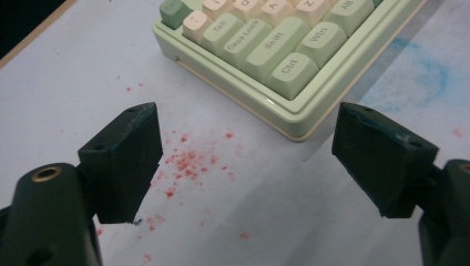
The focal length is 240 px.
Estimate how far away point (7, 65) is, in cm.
31.1
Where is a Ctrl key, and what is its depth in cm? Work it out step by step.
Position in the image: (297, 69)
Edges: (277, 92), (307, 58)
Size in the image = √((307 - 277)² + (92 - 58)²) = 45 px
Actual size ≈ 2.2 cm
Depth = focal length · actual size / size in the image = 240 · 2.2 / 45 = 11.7 cm
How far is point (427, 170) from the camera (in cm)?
6.9
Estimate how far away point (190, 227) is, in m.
0.131
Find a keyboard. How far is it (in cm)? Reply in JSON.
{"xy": [283, 52], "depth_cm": 12.7}
